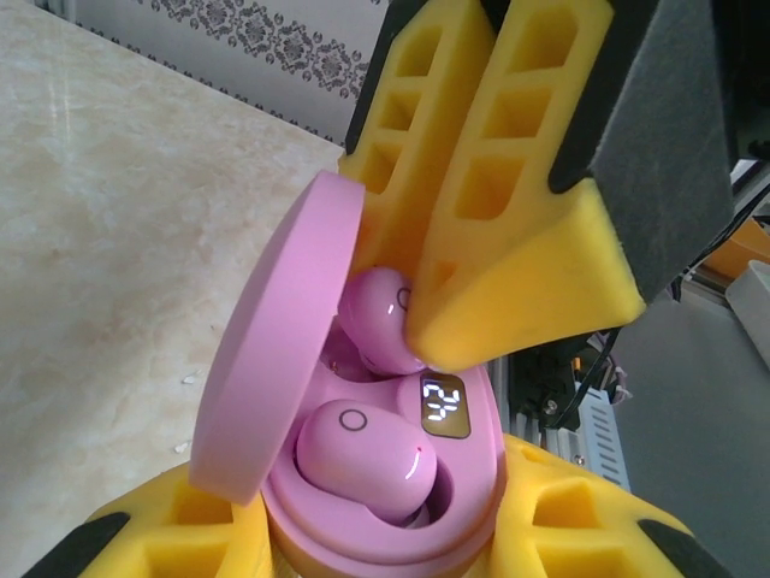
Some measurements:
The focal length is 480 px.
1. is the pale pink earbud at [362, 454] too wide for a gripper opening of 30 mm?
nope
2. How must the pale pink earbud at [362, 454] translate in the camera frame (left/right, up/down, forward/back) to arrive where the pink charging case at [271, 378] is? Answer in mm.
10 left, 12 up and 10 back
